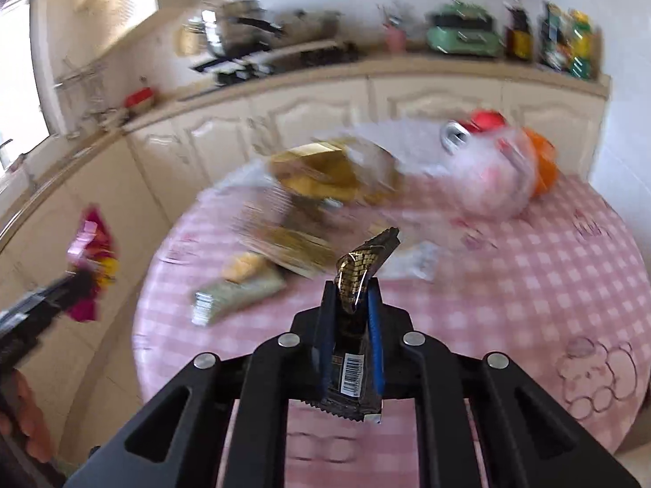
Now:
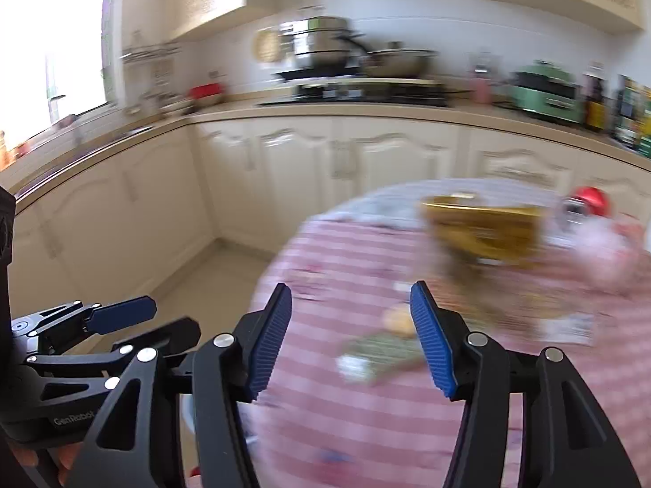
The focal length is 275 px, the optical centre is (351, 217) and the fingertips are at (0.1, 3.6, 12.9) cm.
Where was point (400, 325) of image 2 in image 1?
[231, 272]
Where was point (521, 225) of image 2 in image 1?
[343, 161]
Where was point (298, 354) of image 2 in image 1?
[167, 307]
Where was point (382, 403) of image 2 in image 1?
[213, 340]
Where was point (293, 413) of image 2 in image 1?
[158, 353]
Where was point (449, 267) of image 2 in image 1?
[287, 214]
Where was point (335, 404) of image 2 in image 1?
[185, 343]
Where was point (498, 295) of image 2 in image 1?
[332, 234]
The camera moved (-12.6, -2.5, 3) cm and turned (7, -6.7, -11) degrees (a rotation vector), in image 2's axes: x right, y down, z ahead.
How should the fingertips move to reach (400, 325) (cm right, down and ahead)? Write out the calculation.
Match in image 1: (231, 272)
Lens distortion: too large to triangulate
Depth by eye ≈ 20.7 cm
Right of the camera ≈ 4.0 cm
Down from the camera ≈ 8.7 cm
From the fingertips = (right, down, depth) − fingertips = (4.0, 8.7, 20.7) − (0.1, 3.6, 12.9) = (3.9, 5.1, 7.8) cm
Is that point where the fingertips would close? no
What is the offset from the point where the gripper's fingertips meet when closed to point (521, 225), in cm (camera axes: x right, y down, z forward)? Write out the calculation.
Match in image 1: (343, 161)
Lens distortion: too large to triangulate
Depth by eye ≈ 20.6 cm
Right of the camera ≈ 14.9 cm
Down from the camera ≈ 0.7 cm
From the fingertips = (right, down, depth) − fingertips = (14.9, 0.7, 20.6) − (0.1, 3.6, 12.9) = (14.8, -2.9, 7.7) cm
Is that point where the fingertips would close? no
